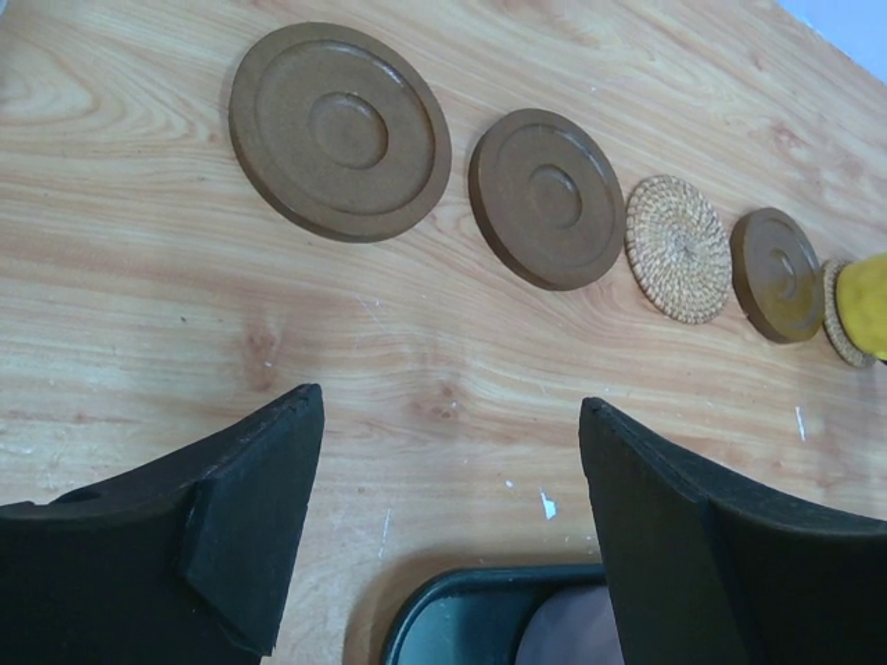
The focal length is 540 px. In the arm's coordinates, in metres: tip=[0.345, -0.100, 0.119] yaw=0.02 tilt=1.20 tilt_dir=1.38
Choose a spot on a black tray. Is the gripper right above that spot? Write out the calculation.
Black tray: at (466, 617)
Going straight down, the gripper lands at: (336, 434)
Gap right in the picture: about 0.068 m
Gap up in the picture: about -0.080 m
Picture right, in the arm's axes = (cos(yaw), sin(yaw)) = (cos(0.02), sin(0.02)) = (1.000, 0.020)
Picture up, in the arm's axes = (-sin(yaw), cos(yaw)) = (-0.020, 1.000)
Move = gap right * picture right + gap up * picture up = 0.068 * (1.000, 0.020) + (-0.080) * (-0.020, 1.000) = (0.070, -0.079) m
Target = tip + move = (0.345, -0.100) + (0.070, -0.079) = (0.415, -0.179) m
Distance to move = sqrt(0.070^2 + (-0.079)^2) = 0.106 m
Lined up (within 0.02 m)? 0.106 >= 0.02, so no
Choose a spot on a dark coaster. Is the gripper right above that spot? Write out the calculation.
Dark coaster: at (340, 132)
Going straight down, the gripper lands at: (336, 434)
Gap right in the picture: about -0.014 m
Gap up in the picture: about 0.143 m
Picture right, in the arm's axes = (cos(yaw), sin(yaw)) = (cos(0.02), sin(0.02)) = (1.000, 0.020)
Picture up, in the arm's axes = (-sin(yaw), cos(yaw)) = (-0.020, 1.000)
Move = gap right * picture right + gap up * picture up = -0.014 * (1.000, 0.020) + 0.143 * (-0.020, 1.000) = (-0.017, 0.143) m
Target = tip + move = (0.345, -0.100) + (-0.017, 0.143) = (0.328, 0.043) m
Distance to move = sqrt((-0.017)^2 + 0.143^2) = 0.144 m
Lined up (within 0.02 m)? 0.144 >= 0.02, so no
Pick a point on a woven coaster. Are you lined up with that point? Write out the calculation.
Woven coaster: at (675, 236)
Going straight down, the gripper lands at: (336, 434)
Gap right in the picture: about 0.223 m
Gap up in the picture: about 0.149 m
Picture right, in the arm's axes = (cos(yaw), sin(yaw)) = (cos(0.02), sin(0.02)) = (1.000, 0.020)
Picture up, in the arm's axes = (-sin(yaw), cos(yaw)) = (-0.020, 1.000)
Move = gap right * picture right + gap up * picture up = 0.223 * (1.000, 0.020) + 0.149 * (-0.020, 1.000) = (0.220, 0.153) m
Target = tip + move = (0.345, -0.100) + (0.220, 0.153) = (0.565, 0.053) m
Distance to move = sqrt(0.220^2 + 0.153^2) = 0.268 m
Lined up (within 0.02 m)? 0.268 >= 0.02, so no
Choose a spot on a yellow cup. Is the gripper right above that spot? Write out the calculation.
Yellow cup: at (861, 291)
Going straight down, the gripper lands at: (336, 434)
Gap right in the picture: about 0.415 m
Gap up in the picture: about 0.139 m
Picture right, in the arm's axes = (cos(yaw), sin(yaw)) = (cos(0.02), sin(0.02)) = (1.000, 0.020)
Picture up, in the arm's axes = (-sin(yaw), cos(yaw)) = (-0.020, 1.000)
Move = gap right * picture right + gap up * picture up = 0.415 * (1.000, 0.020) + 0.139 * (-0.020, 1.000) = (0.412, 0.147) m
Target = tip + move = (0.345, -0.100) + (0.412, 0.147) = (0.757, 0.047) m
Distance to move = sqrt(0.412^2 + 0.147^2) = 0.437 m
Lined up (within 0.02 m)? 0.437 >= 0.02, so no
